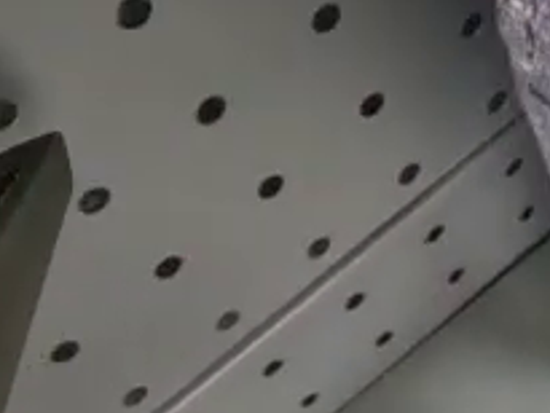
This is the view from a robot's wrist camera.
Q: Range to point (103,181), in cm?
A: 14.8
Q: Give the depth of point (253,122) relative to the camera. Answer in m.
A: 0.158
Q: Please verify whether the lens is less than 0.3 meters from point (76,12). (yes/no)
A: Yes.
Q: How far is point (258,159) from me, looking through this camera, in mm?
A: 164
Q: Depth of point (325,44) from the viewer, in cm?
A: 15.4
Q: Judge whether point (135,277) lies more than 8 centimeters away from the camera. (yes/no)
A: Yes.
